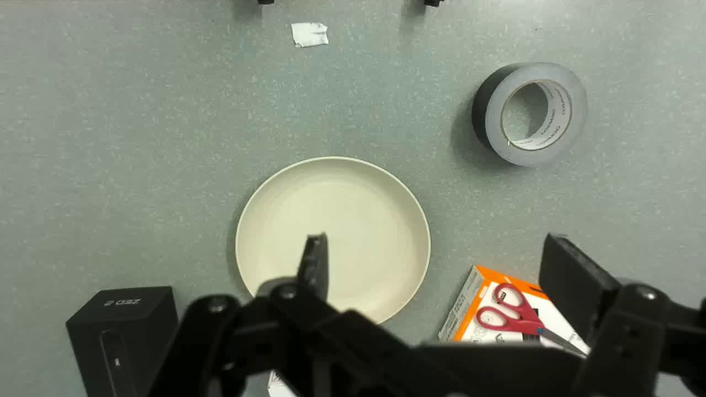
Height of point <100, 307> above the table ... 53 mm
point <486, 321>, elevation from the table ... 56 mm
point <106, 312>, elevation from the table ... 70 mm
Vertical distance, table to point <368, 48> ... 0 mm
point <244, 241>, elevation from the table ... 26 mm
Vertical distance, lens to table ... 512 mm
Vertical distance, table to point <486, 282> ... 40 mm
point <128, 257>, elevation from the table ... 0 mm
